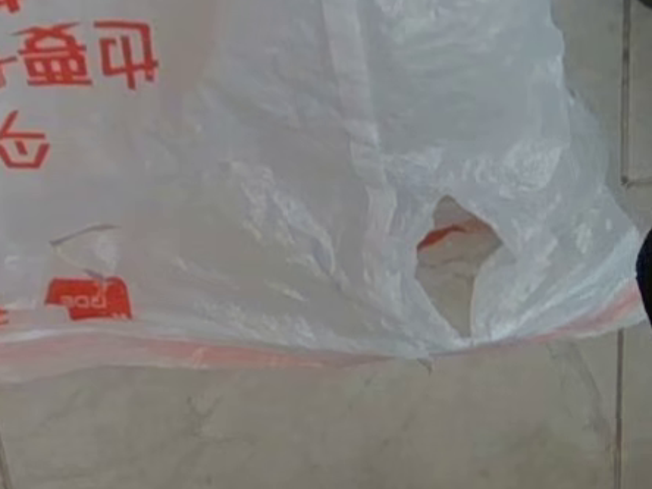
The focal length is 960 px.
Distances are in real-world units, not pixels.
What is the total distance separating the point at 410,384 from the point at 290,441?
70 mm

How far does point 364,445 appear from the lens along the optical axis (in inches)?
20.36

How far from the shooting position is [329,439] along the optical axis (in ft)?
1.68

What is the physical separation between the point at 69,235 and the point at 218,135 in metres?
0.08

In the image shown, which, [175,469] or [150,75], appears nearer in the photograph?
[150,75]

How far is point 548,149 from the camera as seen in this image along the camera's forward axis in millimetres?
338

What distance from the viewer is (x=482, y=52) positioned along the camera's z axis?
30.6cm

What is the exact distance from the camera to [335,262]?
13.72 inches

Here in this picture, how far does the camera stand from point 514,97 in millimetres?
320

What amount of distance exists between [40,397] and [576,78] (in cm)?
30.5

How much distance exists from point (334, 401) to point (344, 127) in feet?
0.75

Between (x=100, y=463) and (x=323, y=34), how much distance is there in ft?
0.93

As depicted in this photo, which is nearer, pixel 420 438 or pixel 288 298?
pixel 288 298

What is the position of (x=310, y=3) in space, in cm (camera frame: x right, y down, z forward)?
(-0.6, -6.9, 28.3)

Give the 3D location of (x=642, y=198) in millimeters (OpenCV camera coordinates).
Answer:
(158, -22, 521)

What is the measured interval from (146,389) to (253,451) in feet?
0.22

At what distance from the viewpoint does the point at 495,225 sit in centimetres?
35.5

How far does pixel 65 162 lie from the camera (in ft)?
1.16

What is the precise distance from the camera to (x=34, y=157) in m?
0.35

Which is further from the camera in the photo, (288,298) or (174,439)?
(174,439)

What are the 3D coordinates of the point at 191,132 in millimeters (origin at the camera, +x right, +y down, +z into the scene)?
(-47, -38, 329)
